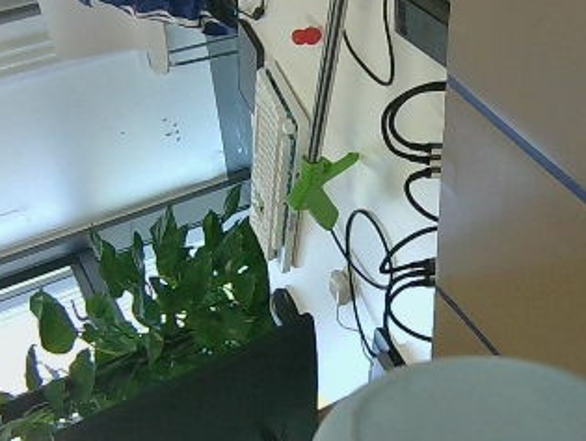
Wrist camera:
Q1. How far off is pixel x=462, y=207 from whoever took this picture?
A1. about 73.7 cm

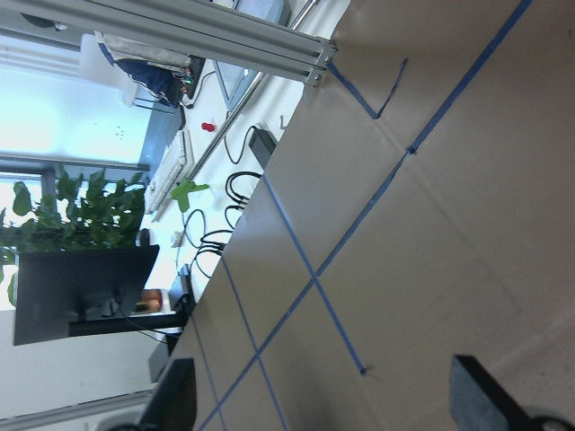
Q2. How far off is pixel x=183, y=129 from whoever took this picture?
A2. about 131.5 cm

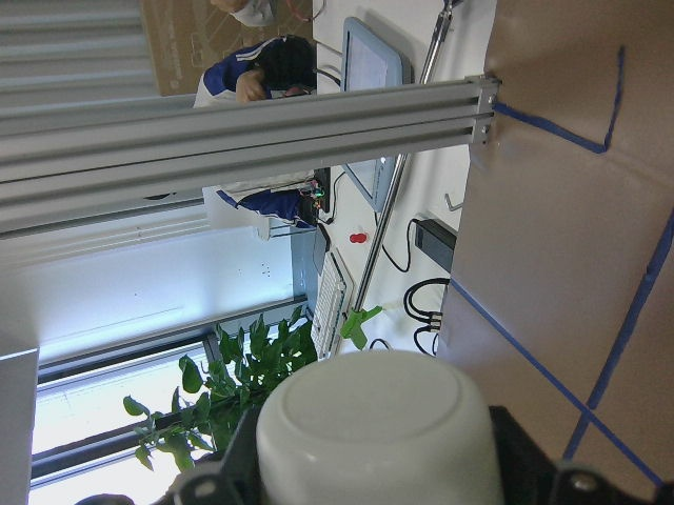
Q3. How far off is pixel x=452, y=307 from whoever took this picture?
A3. about 67.8 cm

